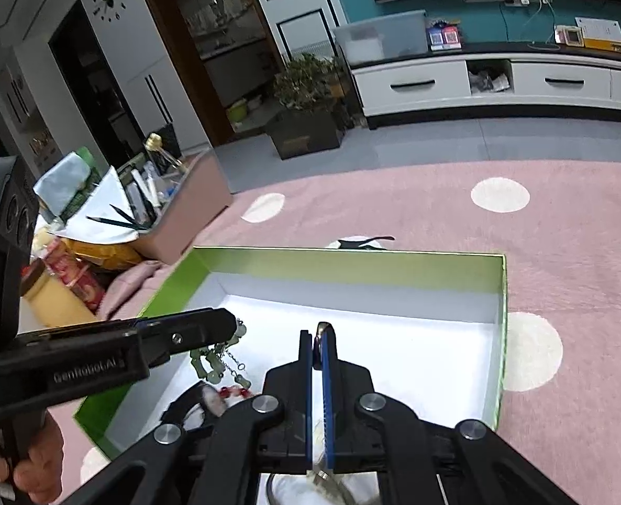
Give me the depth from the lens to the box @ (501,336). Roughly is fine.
14 centimetres
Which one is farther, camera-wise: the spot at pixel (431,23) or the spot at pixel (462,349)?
the spot at pixel (431,23)
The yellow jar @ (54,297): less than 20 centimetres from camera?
no
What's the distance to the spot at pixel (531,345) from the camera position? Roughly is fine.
19 centimetres
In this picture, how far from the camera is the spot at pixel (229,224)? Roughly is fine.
48 centimetres
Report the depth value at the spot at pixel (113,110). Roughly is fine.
319 centimetres
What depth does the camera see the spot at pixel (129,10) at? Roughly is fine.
178 centimetres
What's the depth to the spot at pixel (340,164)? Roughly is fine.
154 centimetres
